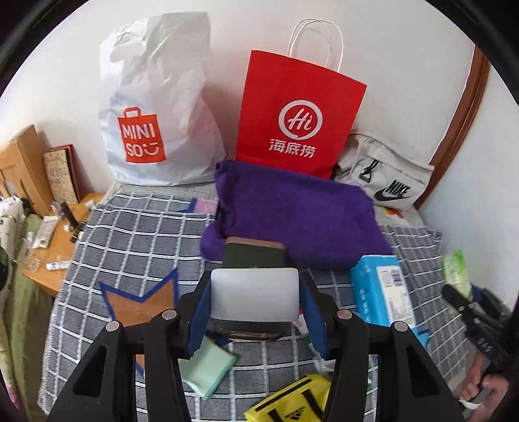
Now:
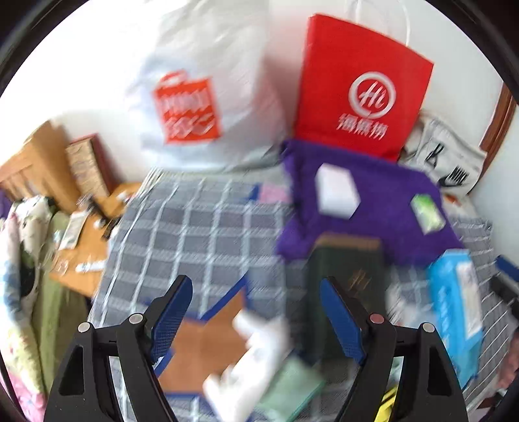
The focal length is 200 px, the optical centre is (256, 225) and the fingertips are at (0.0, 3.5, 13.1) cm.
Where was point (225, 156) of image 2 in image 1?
[170, 175]
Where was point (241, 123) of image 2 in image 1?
[181, 148]
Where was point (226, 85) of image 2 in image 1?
[170, 118]
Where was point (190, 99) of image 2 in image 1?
[142, 130]
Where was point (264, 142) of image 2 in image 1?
[201, 163]
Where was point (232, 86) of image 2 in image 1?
[174, 119]
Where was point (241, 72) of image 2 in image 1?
[181, 107]
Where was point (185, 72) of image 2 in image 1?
[139, 109]
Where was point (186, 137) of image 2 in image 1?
[139, 158]
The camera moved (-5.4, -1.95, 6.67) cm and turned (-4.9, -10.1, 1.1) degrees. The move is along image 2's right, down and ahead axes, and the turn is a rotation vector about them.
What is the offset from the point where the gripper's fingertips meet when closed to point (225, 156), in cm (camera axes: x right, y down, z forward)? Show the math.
Same point in image 1: (170, 175)
Lens distortion: too large to triangulate
Depth ≈ 28.3 cm
Right of the camera ≈ -4.6 cm
Down from the camera ≈ -10.2 cm
Offset = (right, down, depth) − fingertips = (-4.6, -10.2, 28.3) − (0.0, 3.5, 13.1) = (-4.6, -13.7, 15.2) cm
Is that point where the fingertips would close? no
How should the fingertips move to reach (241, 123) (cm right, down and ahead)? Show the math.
Same point in image 1: (181, 148)
Lens distortion: too large to triangulate
Depth ≈ 22.8 cm
Right of the camera ≈ -1.9 cm
Down from the camera ≈ -12.9 cm
Offset = (right, down, depth) − fingertips = (-1.9, -12.9, 22.8) − (0.0, 3.5, 13.1) = (-1.9, -16.4, 9.7) cm
Is that point where the fingertips would close? no
